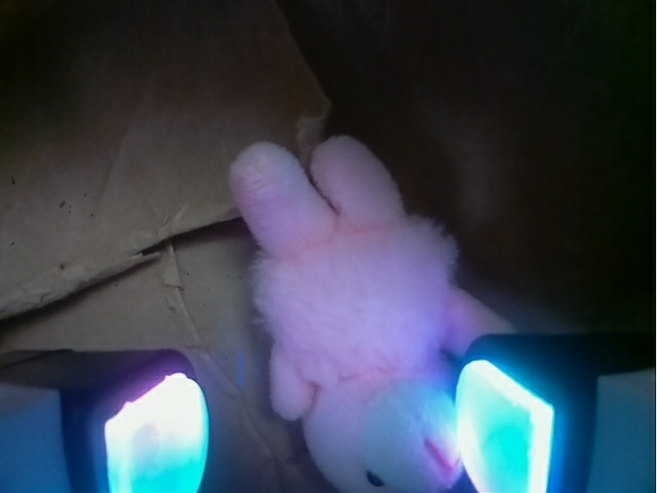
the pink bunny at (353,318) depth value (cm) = 6.3
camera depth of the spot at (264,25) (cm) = 9.8
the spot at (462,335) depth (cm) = 6.5
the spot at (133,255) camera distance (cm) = 8.8
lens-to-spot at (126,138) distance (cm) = 9.3
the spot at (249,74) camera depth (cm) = 9.8
